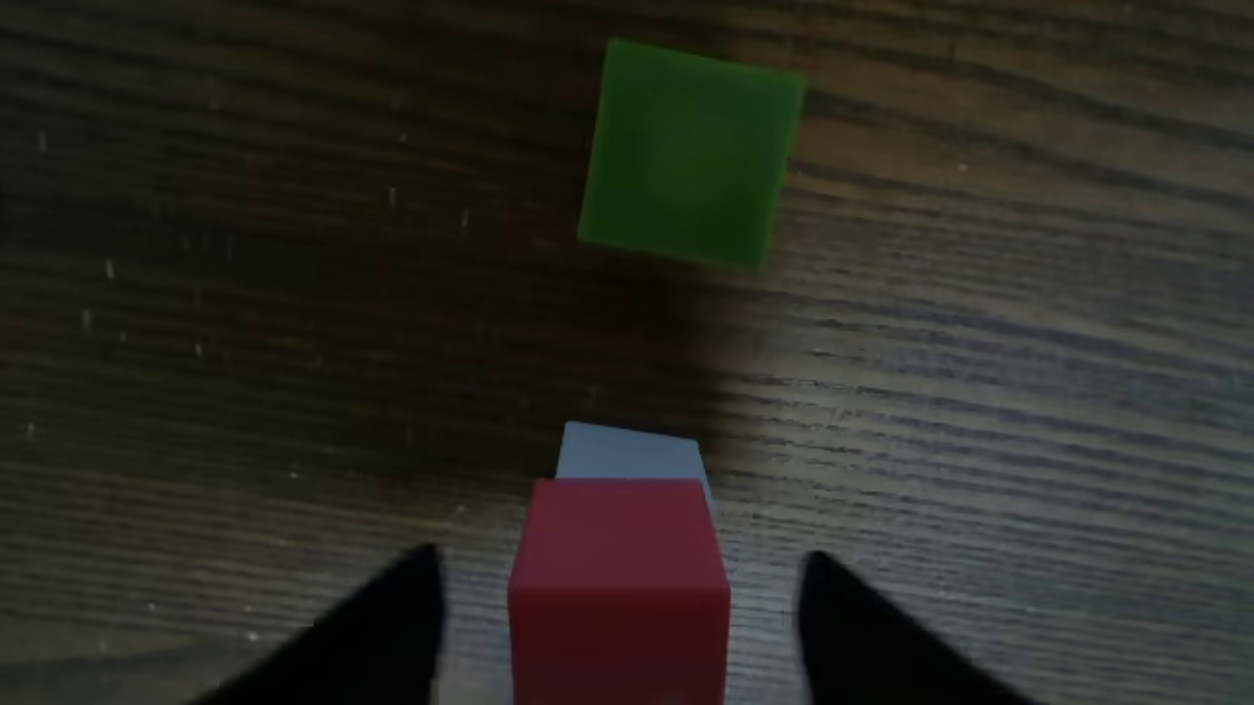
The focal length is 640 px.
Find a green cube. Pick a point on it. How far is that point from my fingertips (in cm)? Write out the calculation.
Where the fingertips would meet: pixel (614, 588), depth: about 9.6 cm
Green cube: pixel (698, 116), depth: about 8.1 cm
Forward = object depth - fingertip depth = 8.1 - 9.6 = -1.5 cm
Right of the fingertips: about 1.1 cm
Down from the fingertips: about -6.6 cm
Straight-line distance = sqrt(forward^2 + right^2 + down^2) = sqrt((-1.5)^2 + 1.1^2 + (-6.6)^2) = 6.9 cm
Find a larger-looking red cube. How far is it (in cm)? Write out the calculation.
Location: (620, 594)
Edge pixels: (510, 592), (727, 592)
Size in pixels = 727 - 510 = 217 px
True size: about 2.6 cm
Distance from the camera = focal length * true size / size in pixels = 640 * 2.6 / 217 = 7.7 cm
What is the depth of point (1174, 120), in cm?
10.8
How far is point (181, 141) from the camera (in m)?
0.108
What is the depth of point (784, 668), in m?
0.139
